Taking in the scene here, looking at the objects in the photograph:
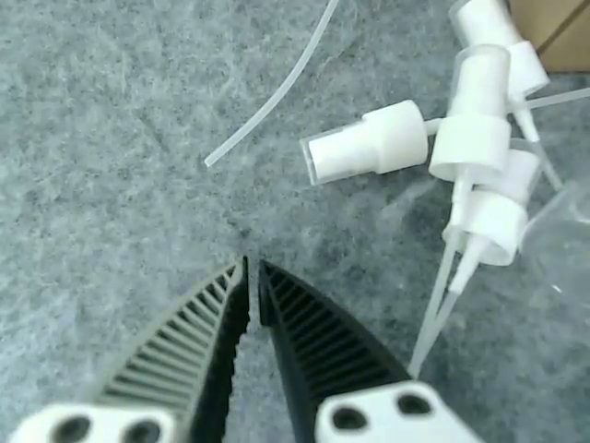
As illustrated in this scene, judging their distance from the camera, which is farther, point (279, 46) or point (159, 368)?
point (279, 46)

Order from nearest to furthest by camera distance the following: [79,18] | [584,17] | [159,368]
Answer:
1. [159,368]
2. [584,17]
3. [79,18]

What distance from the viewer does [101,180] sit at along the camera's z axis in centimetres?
16.3

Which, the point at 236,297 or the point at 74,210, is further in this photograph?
the point at 74,210

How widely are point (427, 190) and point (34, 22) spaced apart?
0.605 feet

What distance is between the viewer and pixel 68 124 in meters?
0.170

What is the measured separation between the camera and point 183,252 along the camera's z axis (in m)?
0.155

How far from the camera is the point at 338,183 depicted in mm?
159

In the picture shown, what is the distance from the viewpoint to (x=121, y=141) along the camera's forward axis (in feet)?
0.547

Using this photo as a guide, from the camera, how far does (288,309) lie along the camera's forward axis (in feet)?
0.359

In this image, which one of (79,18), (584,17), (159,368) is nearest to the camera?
(159,368)

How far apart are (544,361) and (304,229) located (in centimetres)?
9.4

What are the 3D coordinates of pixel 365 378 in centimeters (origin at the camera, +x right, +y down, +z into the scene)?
(1.5, 3.2, 8.6)

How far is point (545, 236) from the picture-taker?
6.00 inches

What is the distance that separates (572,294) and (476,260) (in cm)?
4.1

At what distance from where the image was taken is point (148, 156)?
165mm

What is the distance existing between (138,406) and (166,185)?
0.327 ft

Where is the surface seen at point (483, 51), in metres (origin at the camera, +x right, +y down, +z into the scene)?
(0.062, -0.057, 0.138)

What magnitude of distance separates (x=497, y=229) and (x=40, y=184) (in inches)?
6.61

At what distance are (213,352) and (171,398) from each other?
0.014 m

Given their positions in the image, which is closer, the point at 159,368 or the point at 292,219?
the point at 159,368

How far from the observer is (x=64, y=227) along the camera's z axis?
0.159 meters

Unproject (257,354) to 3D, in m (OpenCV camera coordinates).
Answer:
(-0.013, 0.046, 0.147)
